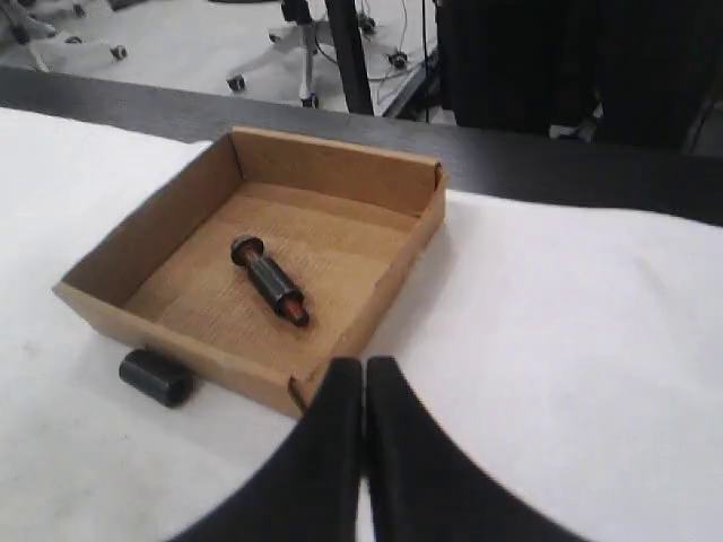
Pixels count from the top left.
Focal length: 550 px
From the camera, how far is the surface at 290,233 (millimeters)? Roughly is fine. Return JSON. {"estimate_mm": 343}
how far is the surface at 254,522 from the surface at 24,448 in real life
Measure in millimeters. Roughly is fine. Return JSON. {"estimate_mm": 264}
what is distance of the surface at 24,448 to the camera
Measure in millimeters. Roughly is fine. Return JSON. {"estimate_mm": 268}
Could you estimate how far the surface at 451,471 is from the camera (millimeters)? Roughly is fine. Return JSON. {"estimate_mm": 75}
